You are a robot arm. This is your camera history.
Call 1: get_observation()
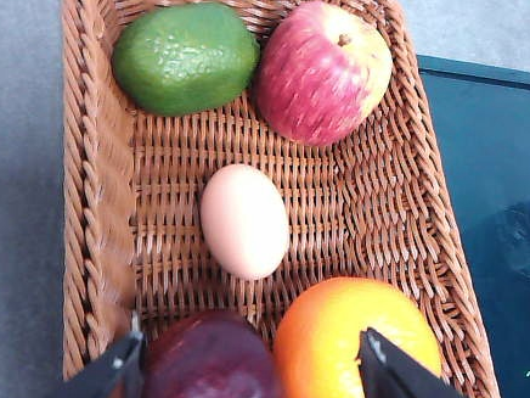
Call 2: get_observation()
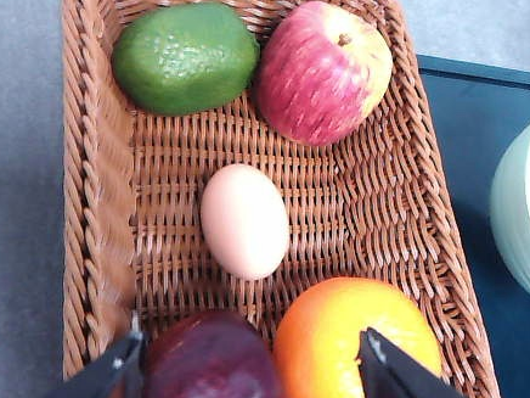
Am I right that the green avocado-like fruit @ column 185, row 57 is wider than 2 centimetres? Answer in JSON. {"result": true}
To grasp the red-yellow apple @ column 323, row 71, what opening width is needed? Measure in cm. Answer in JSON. {"result_cm": 6.7}
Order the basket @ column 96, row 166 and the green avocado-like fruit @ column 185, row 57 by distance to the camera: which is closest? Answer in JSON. {"result": "basket"}
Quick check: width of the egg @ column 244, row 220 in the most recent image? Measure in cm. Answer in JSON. {"result_cm": 4.4}
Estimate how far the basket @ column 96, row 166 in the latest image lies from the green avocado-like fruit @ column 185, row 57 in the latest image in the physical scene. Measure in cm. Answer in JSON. {"result_cm": 7.6}
